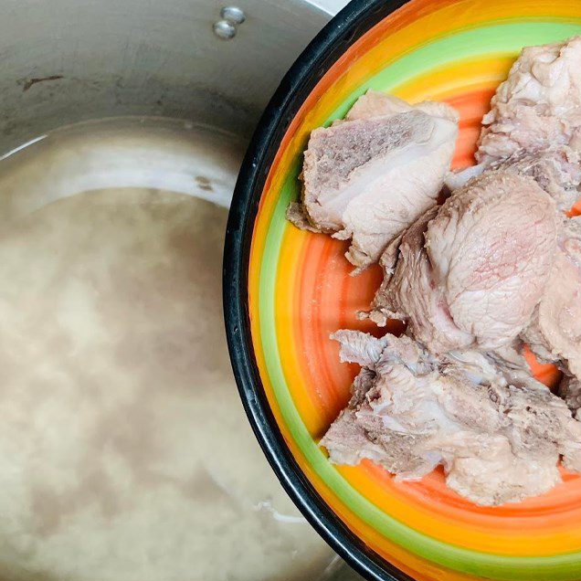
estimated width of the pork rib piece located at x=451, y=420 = 4.3 cm.
